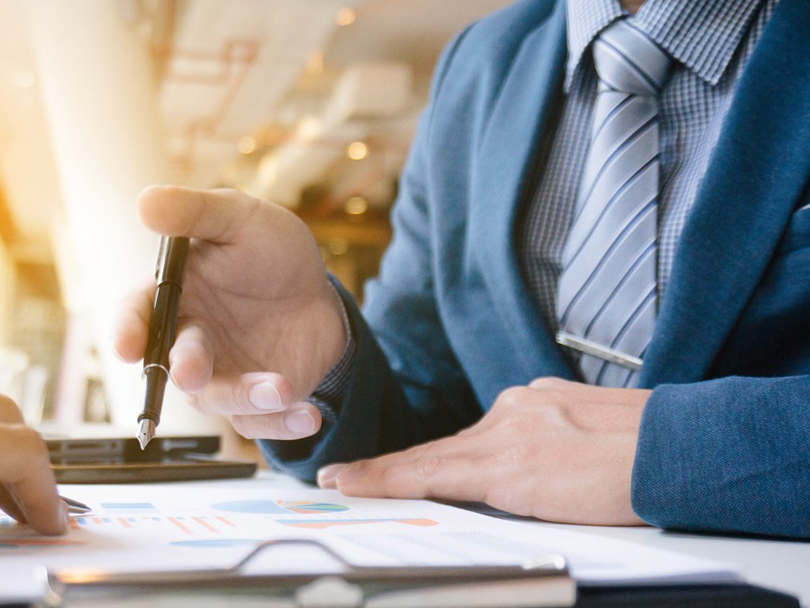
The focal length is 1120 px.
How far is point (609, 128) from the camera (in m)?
0.724
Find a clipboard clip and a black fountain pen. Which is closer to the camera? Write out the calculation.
Clipboard clip: pixel (312, 586), depth ≈ 36.5 cm
Black fountain pen: pixel (161, 332), depth ≈ 58.0 cm
Comparison: 36.5 < 58.0
Answer: clipboard clip
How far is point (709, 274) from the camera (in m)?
0.622
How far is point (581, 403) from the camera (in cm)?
58.2
